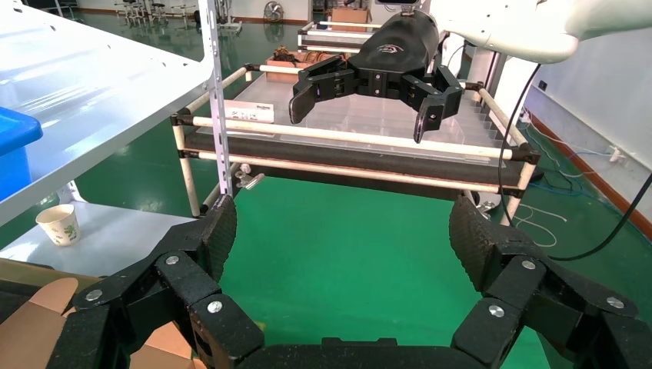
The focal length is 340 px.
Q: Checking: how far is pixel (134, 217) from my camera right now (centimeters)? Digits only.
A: 88.9
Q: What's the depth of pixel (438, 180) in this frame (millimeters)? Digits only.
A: 950
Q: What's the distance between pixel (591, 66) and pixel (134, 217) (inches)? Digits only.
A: 114.0
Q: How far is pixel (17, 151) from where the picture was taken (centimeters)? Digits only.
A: 34.2
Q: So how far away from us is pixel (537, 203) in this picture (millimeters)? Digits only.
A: 2037
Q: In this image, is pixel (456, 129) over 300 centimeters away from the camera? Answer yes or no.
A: no
